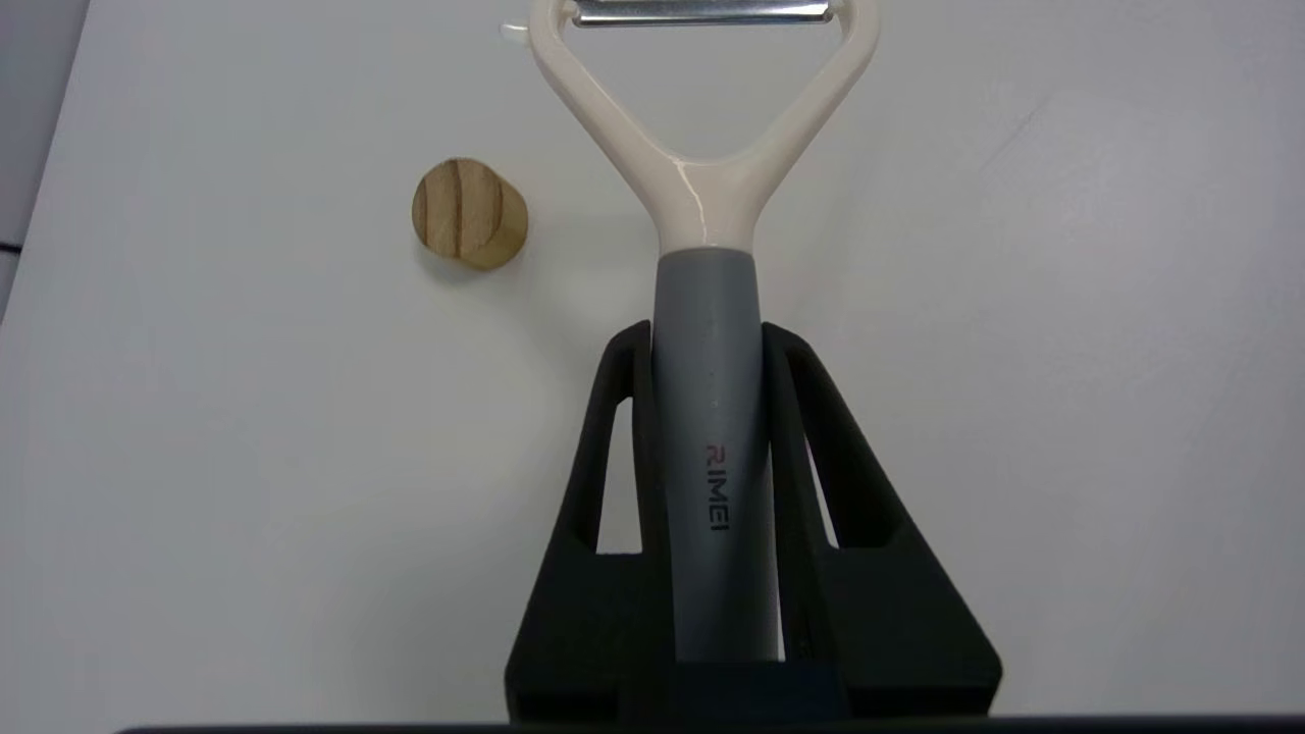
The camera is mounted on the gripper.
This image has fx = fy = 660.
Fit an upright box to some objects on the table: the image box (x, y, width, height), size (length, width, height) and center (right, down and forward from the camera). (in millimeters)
- wooden cylinder: [412, 158, 116, 112], [35, 31, 22], [-57, -49, 221] mm

